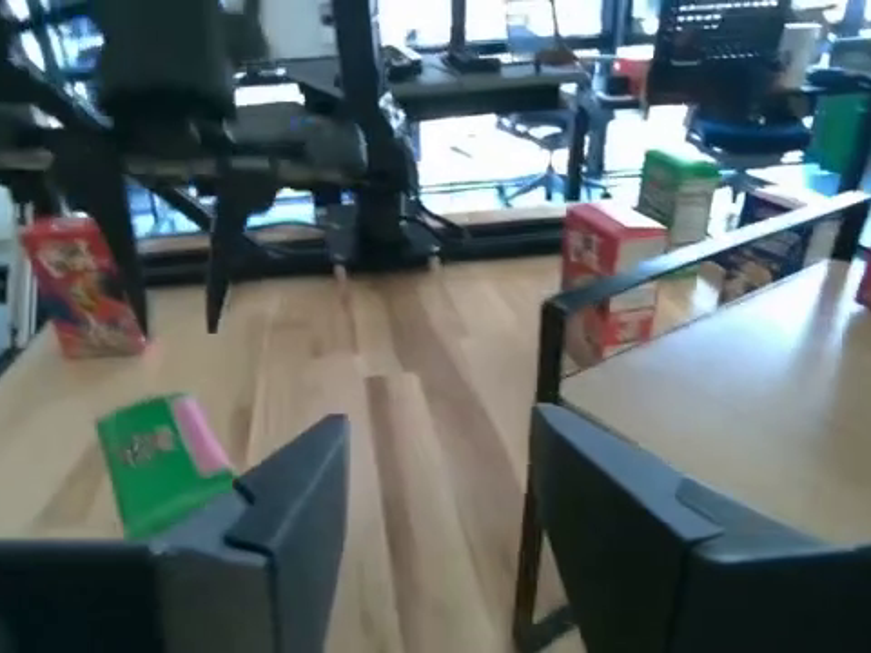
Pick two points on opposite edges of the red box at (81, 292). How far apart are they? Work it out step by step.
Real span ≈ 12.5 cm
Edges: (51, 218), (107, 354)
Span in the image = √((107 - 51)² + (354 - 218)²) = 147 px
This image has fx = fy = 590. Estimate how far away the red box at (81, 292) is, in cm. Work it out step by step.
Depth = focal length · real span / span in the image = 590 · 12.5 / 147 = 50.2 cm
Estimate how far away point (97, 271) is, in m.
0.488
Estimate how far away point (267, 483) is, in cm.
7.2
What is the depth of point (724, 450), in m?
0.177
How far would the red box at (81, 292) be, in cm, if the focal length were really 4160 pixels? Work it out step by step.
Depth = focal length · real span / span in the image = 4160 · 12.5 / 147 = 353.7 cm
